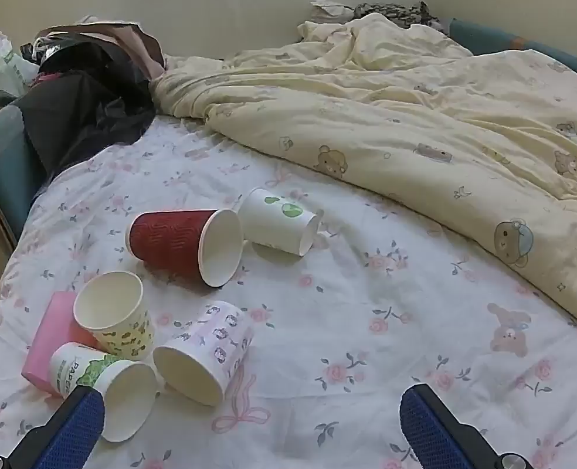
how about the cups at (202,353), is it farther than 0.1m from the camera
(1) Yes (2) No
(1) Yes

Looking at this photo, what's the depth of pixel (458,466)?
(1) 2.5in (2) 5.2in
(1) 2.5in

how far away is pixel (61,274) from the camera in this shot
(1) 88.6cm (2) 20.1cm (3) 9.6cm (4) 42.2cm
(4) 42.2cm

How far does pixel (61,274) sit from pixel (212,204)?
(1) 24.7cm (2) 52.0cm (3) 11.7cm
(1) 24.7cm

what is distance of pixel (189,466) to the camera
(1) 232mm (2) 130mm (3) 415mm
(1) 232mm

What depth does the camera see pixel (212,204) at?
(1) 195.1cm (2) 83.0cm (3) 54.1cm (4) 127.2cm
(3) 54.1cm

